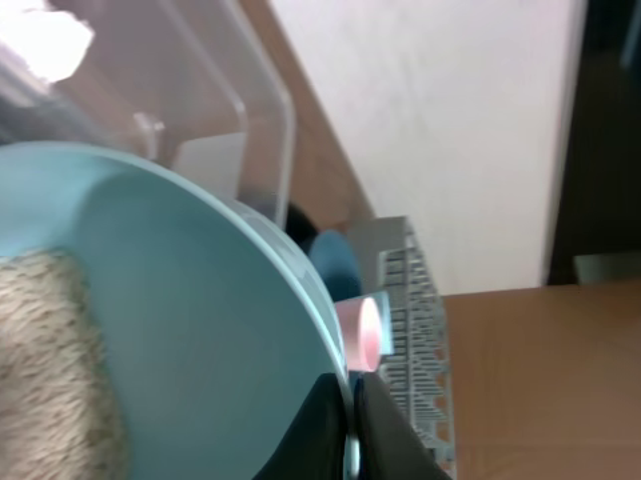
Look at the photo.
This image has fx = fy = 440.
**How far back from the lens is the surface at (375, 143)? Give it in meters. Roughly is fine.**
The camera is 0.73 meters from the surface at (375, 143).

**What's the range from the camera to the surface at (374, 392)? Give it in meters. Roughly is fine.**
Somewhere near 0.08 meters.

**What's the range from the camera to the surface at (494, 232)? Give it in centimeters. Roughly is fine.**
96 centimeters from the camera.

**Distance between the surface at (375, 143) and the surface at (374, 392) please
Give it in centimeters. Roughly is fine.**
Approximately 68 centimeters.

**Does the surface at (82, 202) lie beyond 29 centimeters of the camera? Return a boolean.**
False

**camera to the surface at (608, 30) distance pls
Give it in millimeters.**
The surface at (608, 30) sits about 539 millimeters away.

